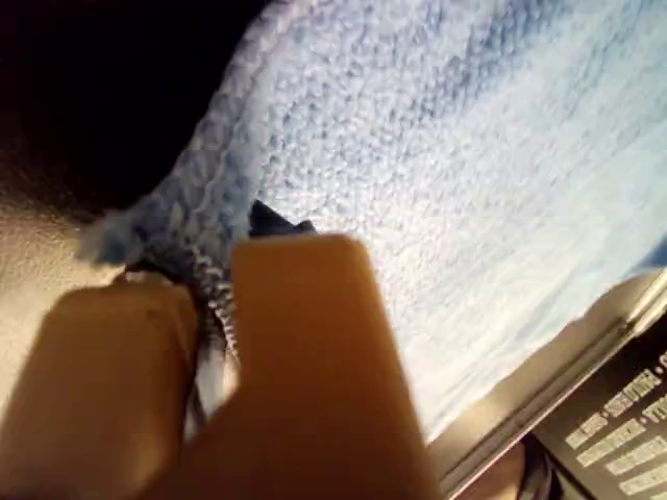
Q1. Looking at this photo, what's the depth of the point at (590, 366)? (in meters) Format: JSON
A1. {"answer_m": 0.670}

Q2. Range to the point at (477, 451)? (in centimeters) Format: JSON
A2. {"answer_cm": 66.1}

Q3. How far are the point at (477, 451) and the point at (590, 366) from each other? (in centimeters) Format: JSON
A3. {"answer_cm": 17.5}

